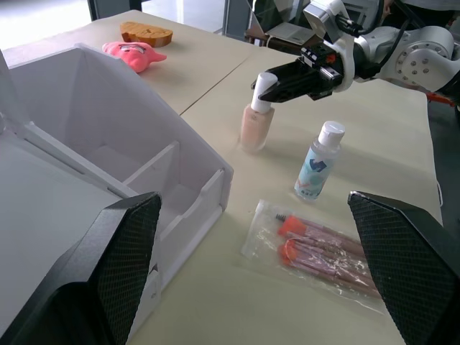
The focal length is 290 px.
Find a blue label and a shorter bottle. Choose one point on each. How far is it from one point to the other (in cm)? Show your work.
Blue label: pixel (315, 170), depth ≈ 31.7 cm
Shorter bottle: pixel (323, 154), depth ≈ 30.2 cm
Difference across the image ≈ 1.8 cm
Depth difference = 31.7 - 30.2 = 1.5 cm
Total distance = √(difference across the image² + depth difference²) = √(1.8² + 1.5²) = 2.3 cm
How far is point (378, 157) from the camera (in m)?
0.426
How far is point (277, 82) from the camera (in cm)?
34.6
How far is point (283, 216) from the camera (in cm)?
32.3
